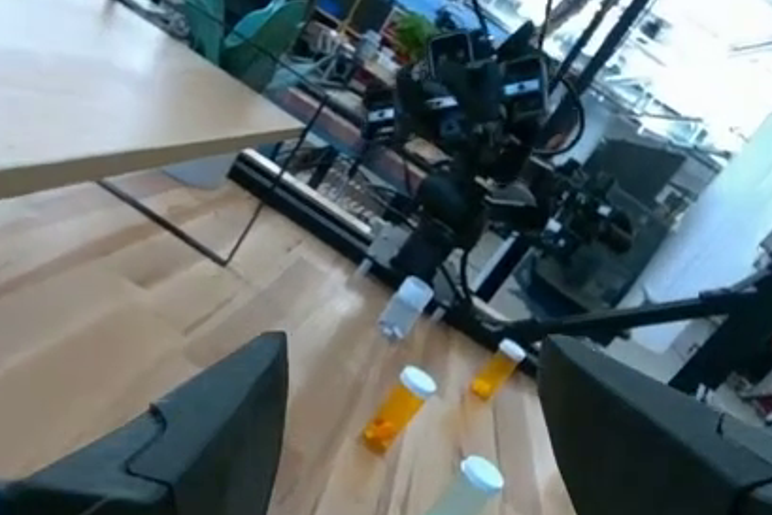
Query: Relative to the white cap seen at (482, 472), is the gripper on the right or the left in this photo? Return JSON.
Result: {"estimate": "left"}
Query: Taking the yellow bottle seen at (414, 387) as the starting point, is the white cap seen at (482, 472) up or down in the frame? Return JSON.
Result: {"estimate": "down"}
